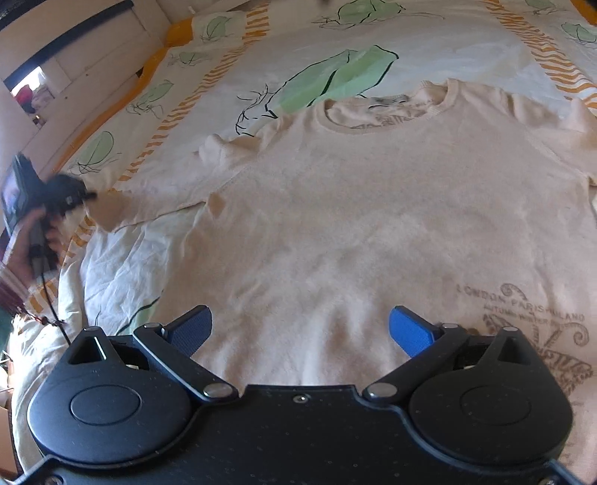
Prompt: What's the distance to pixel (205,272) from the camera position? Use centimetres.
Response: 25.4 centimetres.

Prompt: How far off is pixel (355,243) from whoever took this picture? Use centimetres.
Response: 20.5 centimetres.

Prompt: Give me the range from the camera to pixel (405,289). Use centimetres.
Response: 16.8 centimetres.

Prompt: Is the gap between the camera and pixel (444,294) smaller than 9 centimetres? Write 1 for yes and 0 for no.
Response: 0

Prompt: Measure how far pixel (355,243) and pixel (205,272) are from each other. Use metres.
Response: 0.143 metres.

